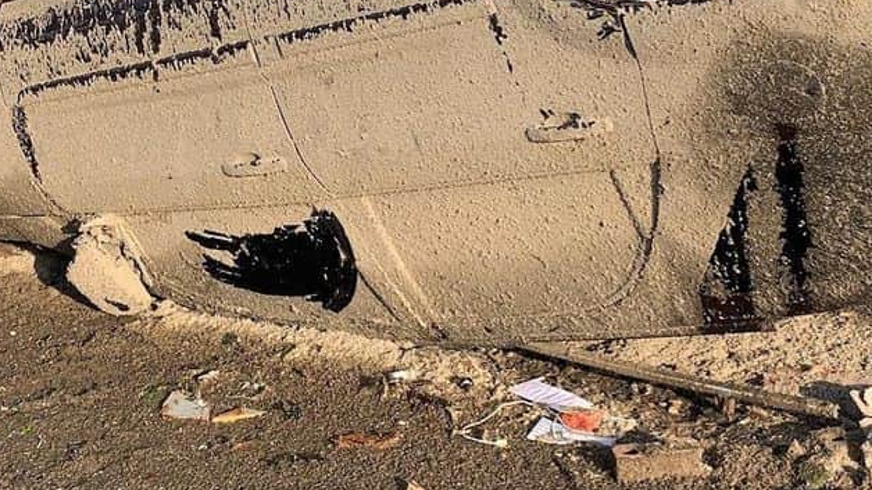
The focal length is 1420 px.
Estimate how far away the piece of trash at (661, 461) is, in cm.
390.2
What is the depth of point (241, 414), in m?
4.391
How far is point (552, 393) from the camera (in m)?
4.438
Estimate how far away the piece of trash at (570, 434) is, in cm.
418.0
